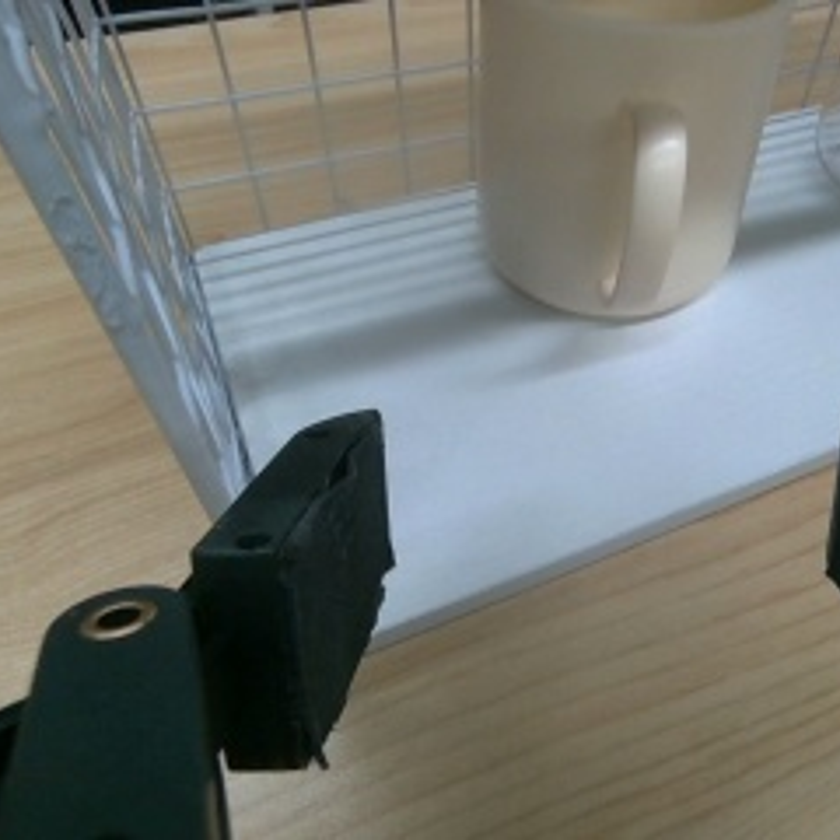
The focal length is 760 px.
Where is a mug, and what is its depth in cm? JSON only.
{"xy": [624, 82], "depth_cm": 17.7}
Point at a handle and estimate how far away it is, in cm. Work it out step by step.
Location: (656, 204)
Edges: (637, 306), (664, 105)
Span in pixels = √((664 - 637)² + (306 - 105)²) = 203 px
True span ≈ 4.8 cm
Depth = focal length × true span / span in pixels = 760 × 4.8 / 203 = 18.0 cm
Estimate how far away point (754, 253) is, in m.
0.262
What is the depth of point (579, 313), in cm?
23.4
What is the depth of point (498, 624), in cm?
19.1
